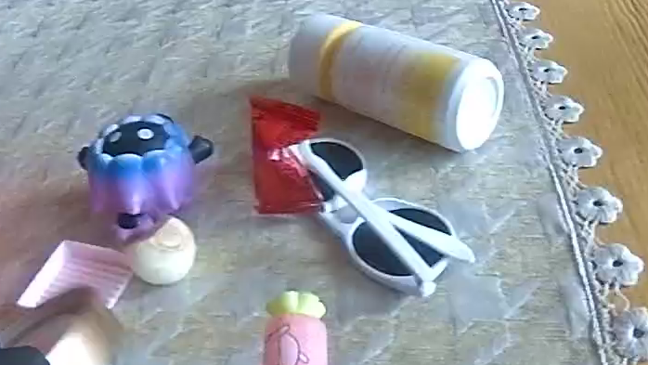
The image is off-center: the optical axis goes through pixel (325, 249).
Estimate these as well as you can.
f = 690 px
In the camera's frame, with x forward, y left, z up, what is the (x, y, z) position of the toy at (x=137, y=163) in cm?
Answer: (29.7, 7.0, 3.2)
